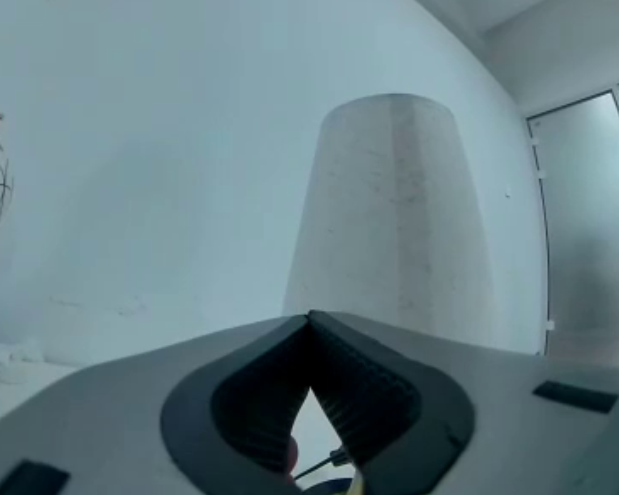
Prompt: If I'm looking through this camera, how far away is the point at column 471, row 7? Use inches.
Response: 66.4 inches

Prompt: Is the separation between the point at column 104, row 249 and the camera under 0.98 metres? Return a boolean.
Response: true

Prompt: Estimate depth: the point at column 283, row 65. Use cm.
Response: 62.4 centimetres

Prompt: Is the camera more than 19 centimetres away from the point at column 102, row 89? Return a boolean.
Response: true

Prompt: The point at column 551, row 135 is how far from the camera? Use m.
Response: 1.722 metres

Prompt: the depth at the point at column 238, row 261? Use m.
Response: 0.588 metres

